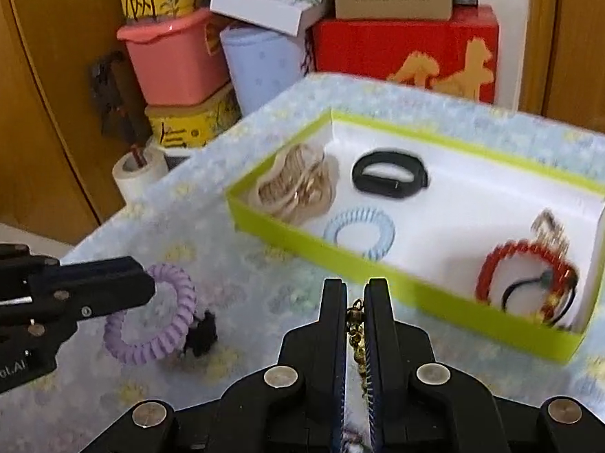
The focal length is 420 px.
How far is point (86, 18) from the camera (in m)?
0.751
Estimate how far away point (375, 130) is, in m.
0.402
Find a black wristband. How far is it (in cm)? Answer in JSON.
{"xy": [378, 185], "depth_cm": 35.1}
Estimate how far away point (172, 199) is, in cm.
38.1
